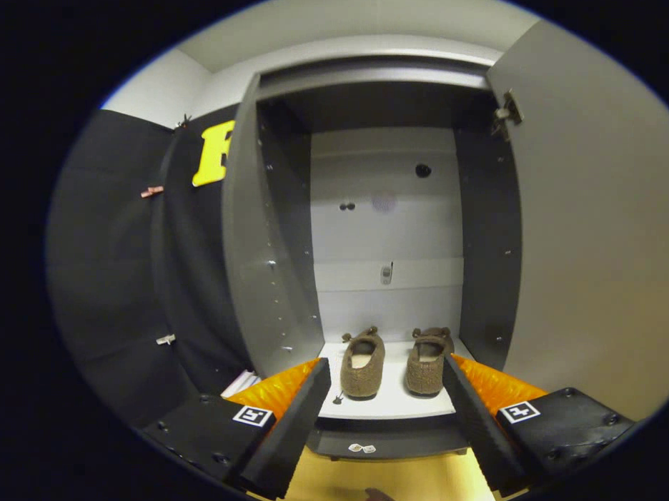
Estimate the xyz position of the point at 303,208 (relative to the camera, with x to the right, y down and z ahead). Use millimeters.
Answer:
(-70, -103, 499)

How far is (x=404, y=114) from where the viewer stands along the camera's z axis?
39.7 cm

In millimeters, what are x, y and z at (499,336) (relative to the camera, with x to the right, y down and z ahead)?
(240, 149, 263)

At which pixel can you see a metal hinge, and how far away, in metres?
(507, 113), 0.188 metres

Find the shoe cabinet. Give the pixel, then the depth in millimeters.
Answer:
(261, 232), 338 millimeters

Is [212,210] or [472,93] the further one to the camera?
[212,210]

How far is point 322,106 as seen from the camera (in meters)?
0.38

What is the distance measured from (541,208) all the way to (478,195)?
7.35 inches

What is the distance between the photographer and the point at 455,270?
1.551ft

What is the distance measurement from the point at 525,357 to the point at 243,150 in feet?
1.59

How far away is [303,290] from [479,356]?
1.256ft

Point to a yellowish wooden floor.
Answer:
[382,484]

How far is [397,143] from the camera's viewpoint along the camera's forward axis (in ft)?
1.59

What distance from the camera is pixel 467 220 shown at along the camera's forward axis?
1.380ft

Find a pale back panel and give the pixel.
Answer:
(386, 232)

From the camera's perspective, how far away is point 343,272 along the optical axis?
1.760 feet

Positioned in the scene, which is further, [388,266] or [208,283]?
[208,283]

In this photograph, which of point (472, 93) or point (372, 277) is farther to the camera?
point (372, 277)

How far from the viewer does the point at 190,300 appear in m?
0.80

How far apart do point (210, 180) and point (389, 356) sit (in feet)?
2.92

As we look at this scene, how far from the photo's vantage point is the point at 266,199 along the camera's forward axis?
1.157ft
